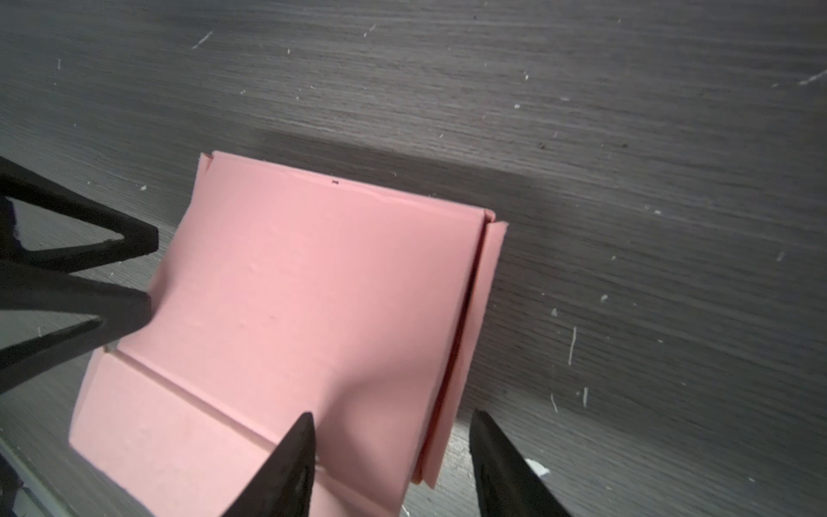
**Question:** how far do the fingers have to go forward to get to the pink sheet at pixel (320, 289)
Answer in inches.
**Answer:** around 1.5 inches

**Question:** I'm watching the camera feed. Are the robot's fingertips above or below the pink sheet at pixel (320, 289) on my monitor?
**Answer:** below

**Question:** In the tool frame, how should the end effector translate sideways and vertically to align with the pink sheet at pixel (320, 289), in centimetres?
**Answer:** 2.8 centimetres to the left; 2.6 centimetres up

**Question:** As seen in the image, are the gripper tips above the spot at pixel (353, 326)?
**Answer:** no

